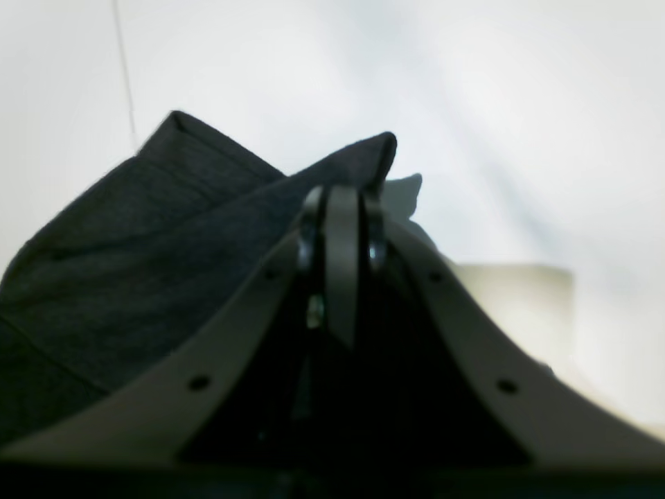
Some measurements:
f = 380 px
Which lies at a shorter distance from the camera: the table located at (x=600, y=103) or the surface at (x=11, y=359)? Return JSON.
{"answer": "table located at (x=600, y=103)"}
